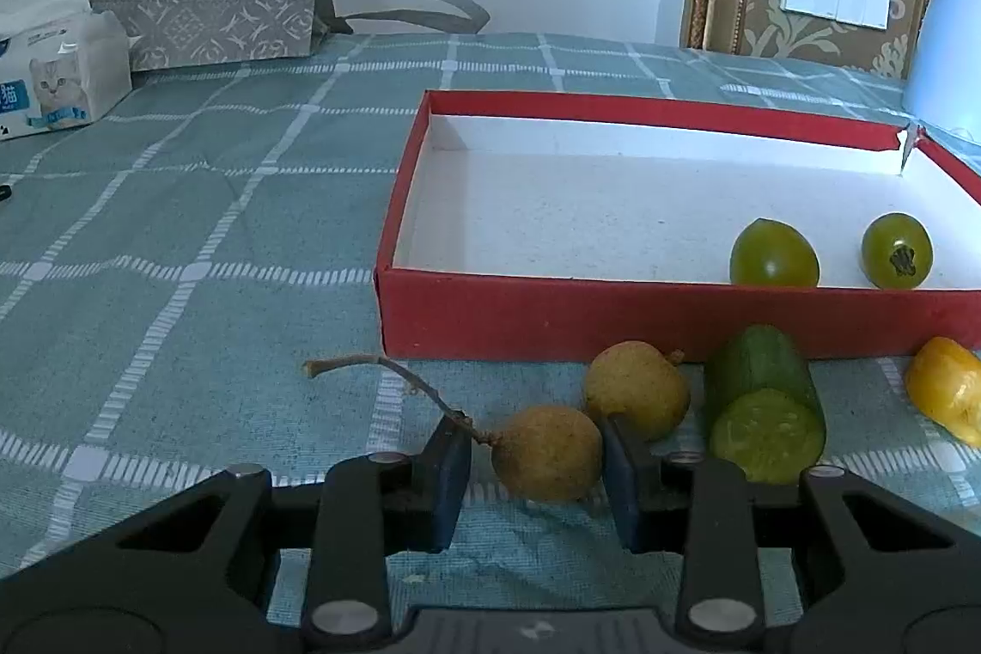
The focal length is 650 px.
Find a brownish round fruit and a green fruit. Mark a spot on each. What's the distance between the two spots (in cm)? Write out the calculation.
Brownish round fruit: at (548, 455), depth ~ 13.9 cm
Green fruit: at (772, 254), depth ~ 22.4 cm
Difference across the image ~ 9.6 cm
Depth difference = 22.4 - 13.9 = 8.5 cm
Distance = sqrt(difference across the image**2 + depth difference**2) = sqrt(9.6**2 + 8.5**2) = 12.8 cm
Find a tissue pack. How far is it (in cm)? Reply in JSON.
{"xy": [57, 76], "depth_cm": 35.1}
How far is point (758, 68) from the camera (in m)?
0.639
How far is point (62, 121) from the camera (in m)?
0.370
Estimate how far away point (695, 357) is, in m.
0.208
